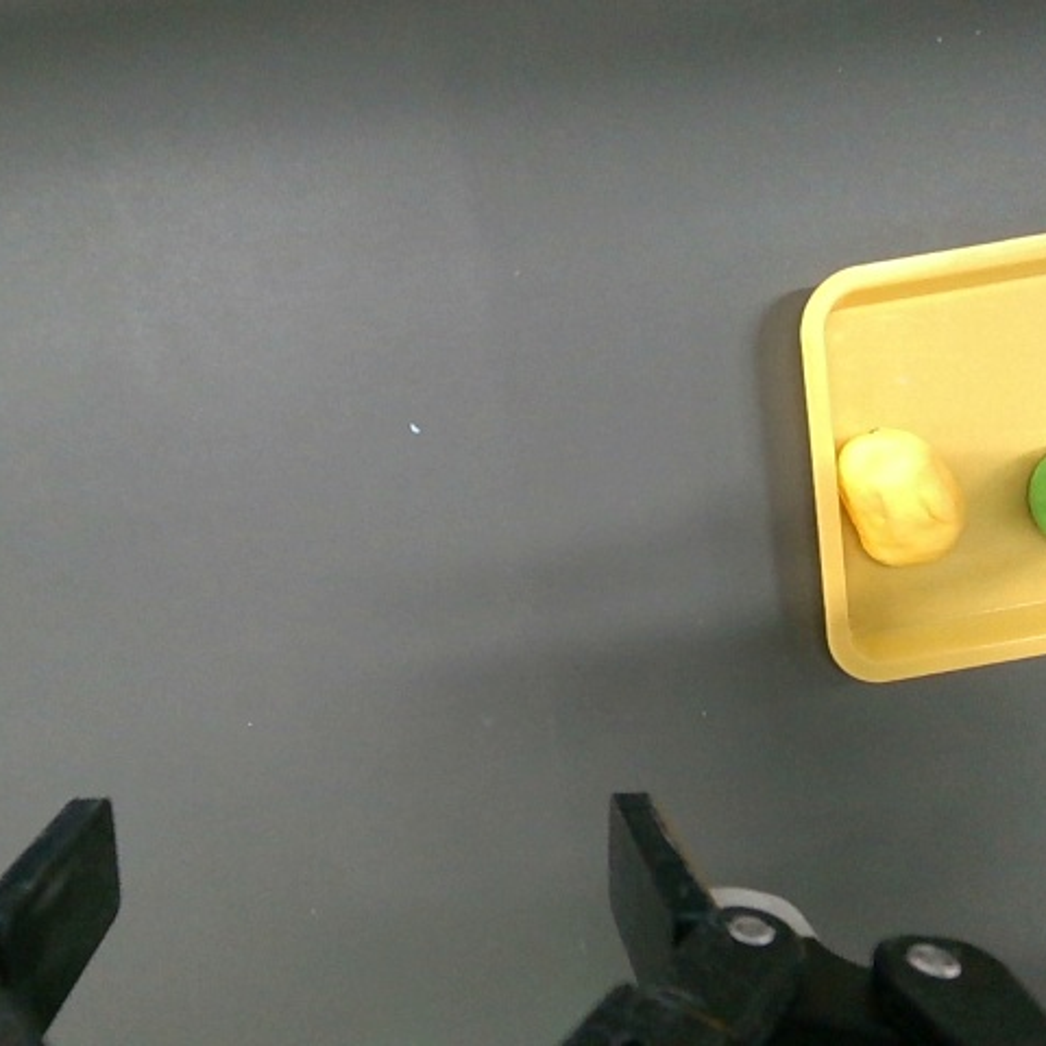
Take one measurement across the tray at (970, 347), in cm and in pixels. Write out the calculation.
True size ≈ 25.9 cm
Opposite edges: (951, 251), (987, 663)
Apparent size = sqrt((987 - 951)^2 + (663 - 251)^2) = 414 px
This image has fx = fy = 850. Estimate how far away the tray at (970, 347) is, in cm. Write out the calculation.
Distance from the camera = focal length * true size / apparent size = 850 * 25.9 / 414 = 53.2 cm
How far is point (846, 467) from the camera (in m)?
0.512
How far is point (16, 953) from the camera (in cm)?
11.5
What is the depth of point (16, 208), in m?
0.505
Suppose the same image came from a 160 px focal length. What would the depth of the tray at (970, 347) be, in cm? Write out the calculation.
Distance from the camera = focal length * true size / apparent size = 160 * 25.9 / 414 = 10.0 cm
